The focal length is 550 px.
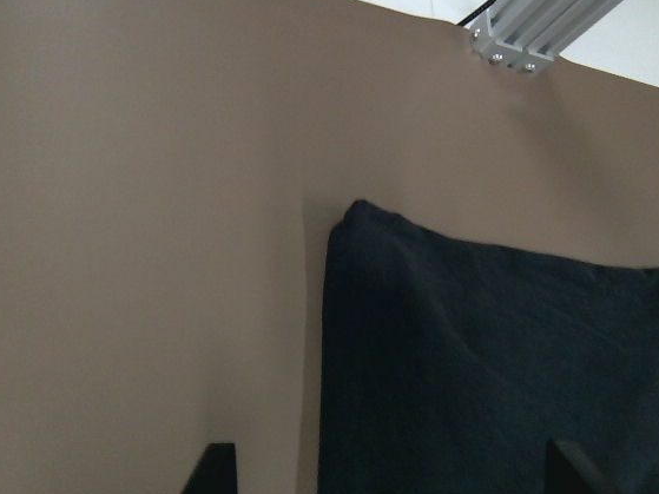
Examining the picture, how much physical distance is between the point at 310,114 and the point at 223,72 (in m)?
0.063

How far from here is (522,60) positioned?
442 millimetres

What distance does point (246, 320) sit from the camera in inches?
11.67

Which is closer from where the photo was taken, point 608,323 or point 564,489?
point 564,489

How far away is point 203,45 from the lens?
1.205 feet

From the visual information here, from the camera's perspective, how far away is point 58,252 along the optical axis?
11.28 inches

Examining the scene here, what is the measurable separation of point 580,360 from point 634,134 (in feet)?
0.749

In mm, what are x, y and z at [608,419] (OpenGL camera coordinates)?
(183, -113, -353)

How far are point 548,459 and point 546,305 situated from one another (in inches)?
9.96

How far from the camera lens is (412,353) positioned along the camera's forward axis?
0.317 m

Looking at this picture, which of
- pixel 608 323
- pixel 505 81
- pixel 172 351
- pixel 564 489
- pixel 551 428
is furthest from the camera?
pixel 505 81

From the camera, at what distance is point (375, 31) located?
1.357 feet

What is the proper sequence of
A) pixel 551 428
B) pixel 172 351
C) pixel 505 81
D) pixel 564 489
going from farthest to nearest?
pixel 505 81, pixel 551 428, pixel 172 351, pixel 564 489

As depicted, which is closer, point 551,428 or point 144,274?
point 144,274

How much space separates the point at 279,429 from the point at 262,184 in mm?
145

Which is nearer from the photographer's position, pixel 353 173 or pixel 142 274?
pixel 142 274

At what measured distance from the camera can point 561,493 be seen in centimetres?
12.7

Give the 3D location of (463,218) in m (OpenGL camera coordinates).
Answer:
(0.094, 0.020, -0.379)

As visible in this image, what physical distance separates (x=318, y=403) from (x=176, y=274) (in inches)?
4.06

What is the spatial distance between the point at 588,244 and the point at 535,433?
0.520 ft

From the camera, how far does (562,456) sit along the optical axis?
12.8 cm

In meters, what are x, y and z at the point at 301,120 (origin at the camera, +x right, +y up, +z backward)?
(-0.019, 0.084, -0.368)

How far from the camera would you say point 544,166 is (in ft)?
1.395
